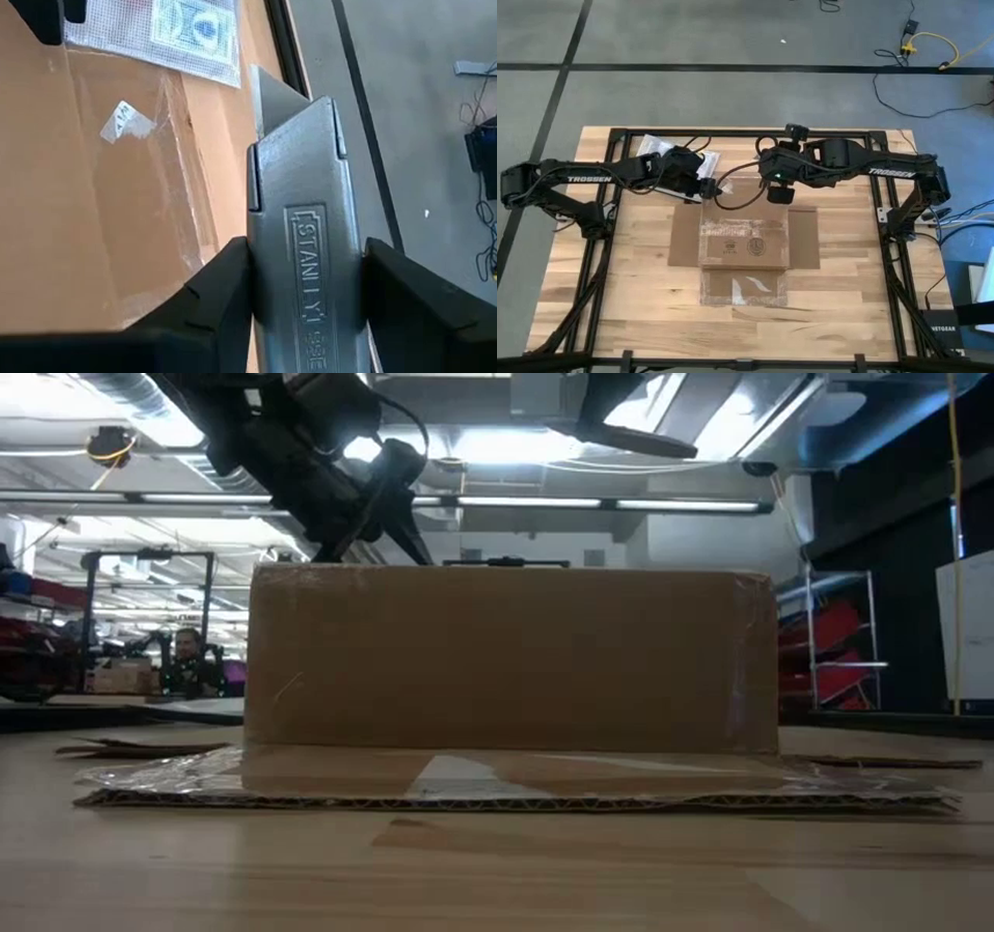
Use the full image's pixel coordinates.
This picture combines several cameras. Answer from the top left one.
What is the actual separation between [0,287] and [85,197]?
69 millimetres

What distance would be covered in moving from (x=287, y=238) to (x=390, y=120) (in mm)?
1901

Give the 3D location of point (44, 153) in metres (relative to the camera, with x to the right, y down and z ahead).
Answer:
(-0.129, -0.021, 0.246)

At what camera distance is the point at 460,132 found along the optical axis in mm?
2117

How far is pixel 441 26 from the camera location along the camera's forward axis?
2.21 m

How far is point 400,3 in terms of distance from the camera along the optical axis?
2.03 metres

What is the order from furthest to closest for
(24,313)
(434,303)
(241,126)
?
1. (241,126)
2. (24,313)
3. (434,303)

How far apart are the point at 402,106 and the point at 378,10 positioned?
0.53 m

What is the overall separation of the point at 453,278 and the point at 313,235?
2.10 meters

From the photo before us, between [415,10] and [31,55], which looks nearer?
[31,55]

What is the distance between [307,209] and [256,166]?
17 millimetres

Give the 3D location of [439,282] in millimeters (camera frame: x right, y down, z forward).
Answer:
(39, 20, 73)

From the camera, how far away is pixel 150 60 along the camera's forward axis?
1.324 ft

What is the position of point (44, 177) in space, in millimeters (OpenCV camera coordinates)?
(-128, -5, 244)

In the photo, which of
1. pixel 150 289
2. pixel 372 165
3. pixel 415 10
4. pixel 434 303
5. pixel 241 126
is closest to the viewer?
pixel 434 303

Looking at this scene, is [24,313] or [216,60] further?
[216,60]

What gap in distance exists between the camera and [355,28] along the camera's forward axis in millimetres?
1811

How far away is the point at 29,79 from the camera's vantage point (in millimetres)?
250

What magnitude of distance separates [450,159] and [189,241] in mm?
2024

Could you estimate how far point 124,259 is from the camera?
0.35 meters

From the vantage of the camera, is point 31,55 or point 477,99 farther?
point 477,99

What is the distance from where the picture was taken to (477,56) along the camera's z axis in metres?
2.36

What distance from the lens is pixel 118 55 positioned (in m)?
0.39
